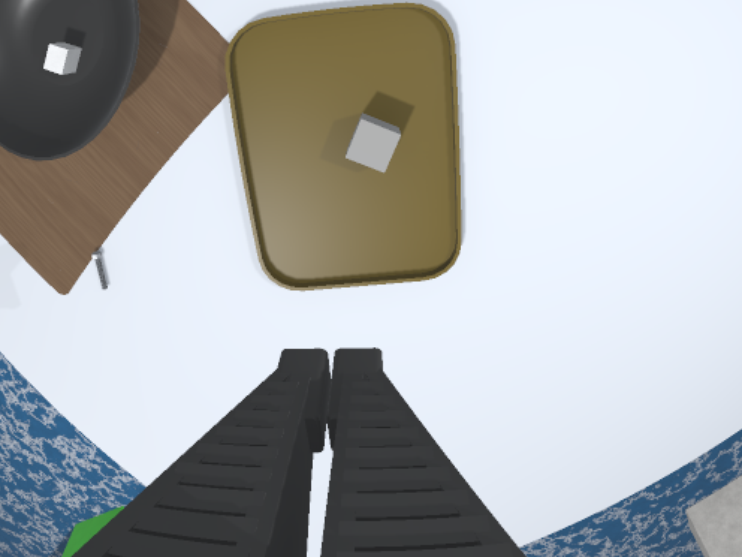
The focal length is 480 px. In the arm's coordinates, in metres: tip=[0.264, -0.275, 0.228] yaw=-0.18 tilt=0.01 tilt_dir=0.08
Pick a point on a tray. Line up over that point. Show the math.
Tray: at (310, 129)
Going straight down, the gripper lands at: (361, 125)
Error right in the image ≈ -0.041 m
Error up in the image ≈ -0.008 m
Image right, in the arm's axes = (cos(yaw), sin(yaw)) = (cos(-0.18), sin(-0.18)) = (0.984, -0.179)
Image up, in the arm's axes = (-sin(yaw), cos(yaw)) = (0.179, 0.984)
Move = error right × image right + error up × image up = -0.041 × (0.984, -0.179) + (-0.008) × (0.179, 0.984) = (-0.042, -0.001) m
Goal = tip + move = (0.264, -0.275) + (-0.042, -0.001) = (0.222, -0.276) m
Length of the move = √((-0.042)² + (-0.001)²) = 0.042 m
Already lined up (within 0.02 m)? 0.042 ≥ 0.02, so no
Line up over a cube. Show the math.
Cube: at (373, 142)
Going straight down, the gripper lands at: (361, 125)
Error right in the image ≈ 0.009 m
Error up in the image ≈ -0.014 m
Image right, in the arm's axes = (cos(yaw), sin(yaw)) = (cos(-0.18), sin(-0.18)) = (0.984, -0.179)
Image up, in the arm's axes = (-sin(yaw), cos(yaw)) = (0.179, 0.984)
Move = error right × image right + error up × image up = 0.009 × (0.984, -0.179) + (-0.014) × (0.179, 0.984) = (0.006, -0.015) m
Goal = tip + move = (0.264, -0.275) + (0.006, -0.015) = (0.270, -0.290) m
Length of the move = √(0.006² + (-0.015)²) = 0.016 m
Already lined up (within 0.02 m)? 0.016 < 0.02, so yes
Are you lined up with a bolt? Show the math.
Bolt: at (100, 268)
Going straight down, the gripper lands at: (361, 125)
Error right in the image ≈ -0.258 m
Error up in the image ≈ -0.121 m
Image right, in the arm's axes = (cos(yaw), sin(yaw)) = (cos(-0.18), sin(-0.18)) = (0.984, -0.179)
Image up, in the arm's axes = (-sin(yaw), cos(yaw)) = (0.179, 0.984)
Move = error right × image right + error up × image up = -0.258 × (0.984, -0.179) + (-0.121) × (0.179, 0.984) = (-0.276, -0.073) m
Goal = tip + move = (0.264, -0.275) + (-0.276, -0.073) = (-0.012, -0.348) m
Length of the move = √((-0.276)² + (-0.073)²) = 0.285 m
Lined up (within 0.02 m)? 0.285 ≥ 0.02, so no
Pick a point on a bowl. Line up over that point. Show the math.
Bowl: at (38, 11)
Going straight down, the gripper lands at: (361, 125)
Error right in the image ≈ -0.282 m
Error up in the image ≈ 0.128 m
Image right, in the arm's axes = (cos(yaw), sin(yaw)) = (cos(-0.18), sin(-0.18)) = (0.984, -0.179)
Image up, in the arm's axes = (-sin(yaw), cos(yaw)) = (0.179, 0.984)
Move = error right × image right + error up × image up = -0.282 × (0.984, -0.179) + 0.128 × (0.179, 0.984) = (-0.255, 0.176) m
Goal = tip + move = (0.264, -0.275) + (-0.255, 0.176) = (0.009, -0.099) m
Length of the move = √((-0.255)² + 0.176²) = 0.310 m
Already lined up (within 0.02 m)? 0.310 ≥ 0.02, so no
